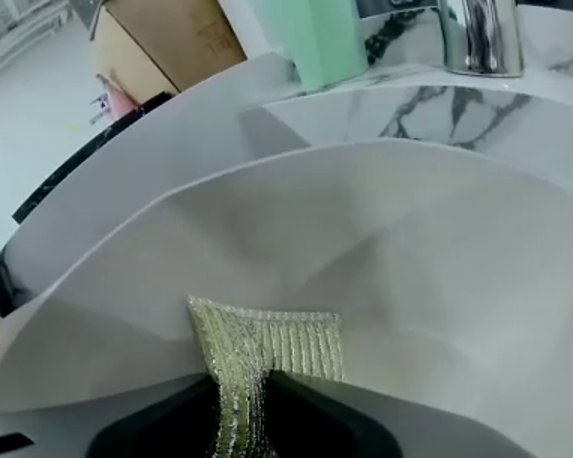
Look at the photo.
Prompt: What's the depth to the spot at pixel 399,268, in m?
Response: Close to 0.131 m.

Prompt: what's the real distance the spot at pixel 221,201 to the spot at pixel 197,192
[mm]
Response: roughly 13 mm

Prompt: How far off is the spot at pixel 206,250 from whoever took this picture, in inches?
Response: Depth: 4.5 in.

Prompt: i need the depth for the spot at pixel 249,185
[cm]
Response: That's 11.5 cm.

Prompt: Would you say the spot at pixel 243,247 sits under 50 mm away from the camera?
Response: no

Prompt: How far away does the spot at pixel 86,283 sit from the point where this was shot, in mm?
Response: I'd say 77 mm.

